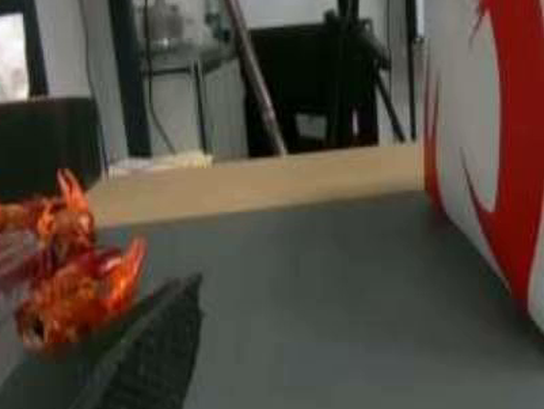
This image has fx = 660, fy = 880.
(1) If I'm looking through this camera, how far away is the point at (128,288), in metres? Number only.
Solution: 0.430
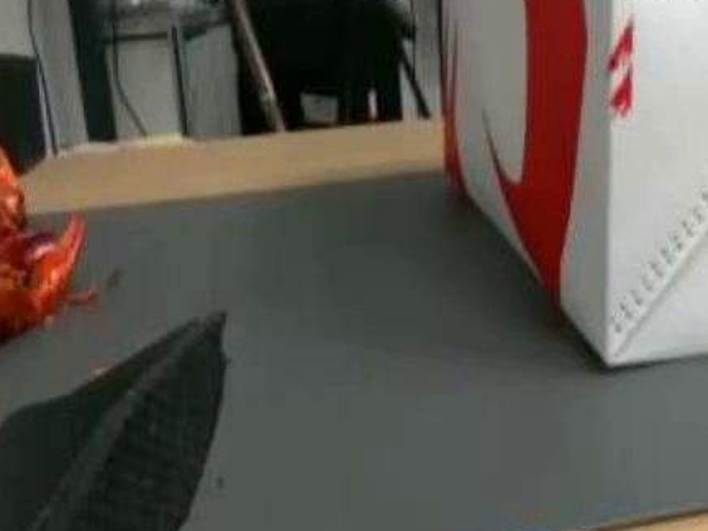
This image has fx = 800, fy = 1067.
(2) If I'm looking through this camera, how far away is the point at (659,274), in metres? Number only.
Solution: 0.252
